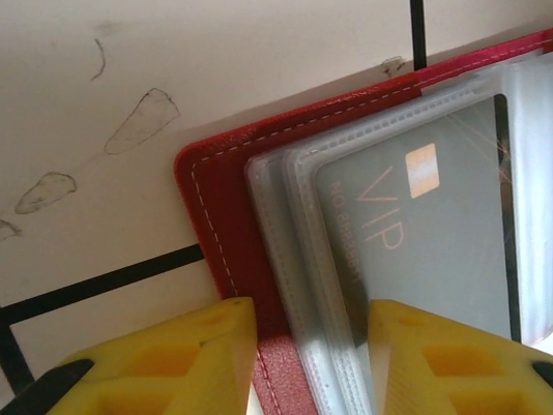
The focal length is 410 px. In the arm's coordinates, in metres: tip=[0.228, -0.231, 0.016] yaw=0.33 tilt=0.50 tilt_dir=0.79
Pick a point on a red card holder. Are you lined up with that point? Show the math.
Red card holder: pixel (210, 164)
Spot straight below the gripper: (310, 318)
Error right in the image ≈ -0.020 m
Error up in the image ≈ 0.037 m
Image right, in the arm's axes = (cos(yaw), sin(yaw)) = (cos(0.33), sin(0.33)) = (0.946, 0.324)
Image up, in the arm's axes = (-sin(yaw), cos(yaw)) = (-0.324, 0.946)
Move = error right · image right + error up · image up = -0.020 · (0.946, 0.324) + 0.037 · (-0.324, 0.946) = (-0.031, 0.029) m
Goal = tip + move = (0.228, -0.231) + (-0.031, 0.029) = (0.197, -0.202) m
Distance to move = √((-0.031)² + 0.029²) = 0.042 m
Lined up (within 0.02 m)? 0.042 ≥ 0.02, so no
